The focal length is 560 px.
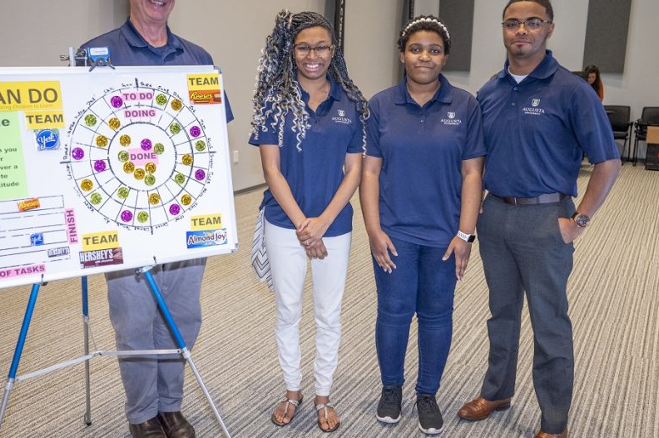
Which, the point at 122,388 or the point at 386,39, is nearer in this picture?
the point at 122,388

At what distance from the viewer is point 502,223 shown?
6.67 ft

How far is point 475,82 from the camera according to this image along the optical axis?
9.74m

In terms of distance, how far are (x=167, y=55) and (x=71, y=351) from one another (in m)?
1.68

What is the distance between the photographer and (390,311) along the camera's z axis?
2191 millimetres

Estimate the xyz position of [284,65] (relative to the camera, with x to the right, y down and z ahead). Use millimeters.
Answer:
(-165, -561, 2031)

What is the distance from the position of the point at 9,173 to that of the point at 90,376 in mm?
1451

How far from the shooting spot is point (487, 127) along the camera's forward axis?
203 cm

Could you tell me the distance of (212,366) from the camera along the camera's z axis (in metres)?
2.73

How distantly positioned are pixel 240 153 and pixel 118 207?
15.2ft

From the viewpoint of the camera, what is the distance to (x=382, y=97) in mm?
2089

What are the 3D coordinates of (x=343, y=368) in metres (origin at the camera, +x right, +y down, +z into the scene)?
(0.07, 0.72, 2.75)

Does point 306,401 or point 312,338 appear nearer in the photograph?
point 306,401

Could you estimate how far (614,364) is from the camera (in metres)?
2.83

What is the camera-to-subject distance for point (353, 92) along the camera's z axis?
82.4 inches

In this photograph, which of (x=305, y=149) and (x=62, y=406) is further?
(x=62, y=406)

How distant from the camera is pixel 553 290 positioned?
1.98 m

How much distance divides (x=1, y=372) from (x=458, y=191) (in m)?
2.22

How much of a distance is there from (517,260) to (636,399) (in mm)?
1048

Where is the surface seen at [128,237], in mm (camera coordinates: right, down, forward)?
(-591, 55, 1646)

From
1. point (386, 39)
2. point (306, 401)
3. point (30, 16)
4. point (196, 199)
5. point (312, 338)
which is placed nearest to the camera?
point (196, 199)

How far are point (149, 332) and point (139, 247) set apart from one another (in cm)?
50

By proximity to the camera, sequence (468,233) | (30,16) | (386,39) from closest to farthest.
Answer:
(468,233)
(30,16)
(386,39)
